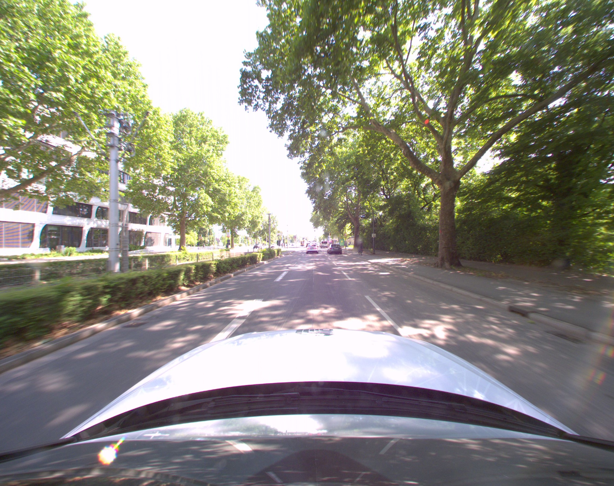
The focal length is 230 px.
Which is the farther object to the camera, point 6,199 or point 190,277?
point 6,199

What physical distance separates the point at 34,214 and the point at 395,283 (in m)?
43.1

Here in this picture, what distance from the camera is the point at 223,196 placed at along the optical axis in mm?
39767

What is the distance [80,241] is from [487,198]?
162 ft

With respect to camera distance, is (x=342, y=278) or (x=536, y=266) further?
(x=536, y=266)

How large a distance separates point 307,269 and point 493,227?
35.7ft

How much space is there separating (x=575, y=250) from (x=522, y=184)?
129 inches

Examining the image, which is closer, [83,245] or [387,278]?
[387,278]

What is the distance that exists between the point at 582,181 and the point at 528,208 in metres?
4.91

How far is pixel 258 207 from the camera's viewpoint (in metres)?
72.5

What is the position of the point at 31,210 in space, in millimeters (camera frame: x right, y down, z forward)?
(-34855, -3812, 28636)

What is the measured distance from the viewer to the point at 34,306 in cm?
371

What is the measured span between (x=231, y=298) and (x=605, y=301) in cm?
912

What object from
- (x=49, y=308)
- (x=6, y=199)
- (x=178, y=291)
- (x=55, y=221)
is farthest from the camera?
(x=55, y=221)

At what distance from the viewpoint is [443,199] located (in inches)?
479

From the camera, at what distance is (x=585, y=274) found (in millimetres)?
8763

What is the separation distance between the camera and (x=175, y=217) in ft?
122

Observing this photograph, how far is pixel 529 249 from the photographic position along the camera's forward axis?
1135 cm

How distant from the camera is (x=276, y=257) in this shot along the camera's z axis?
2583 centimetres

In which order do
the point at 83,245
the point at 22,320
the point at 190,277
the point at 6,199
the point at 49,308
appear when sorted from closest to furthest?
the point at 22,320 < the point at 49,308 < the point at 190,277 < the point at 6,199 < the point at 83,245

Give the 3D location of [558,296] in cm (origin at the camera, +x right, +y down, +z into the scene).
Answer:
(622, 137, 577)

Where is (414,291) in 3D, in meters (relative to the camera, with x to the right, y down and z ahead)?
(3.31, 1.58, 7.39)

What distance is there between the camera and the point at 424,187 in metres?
23.5
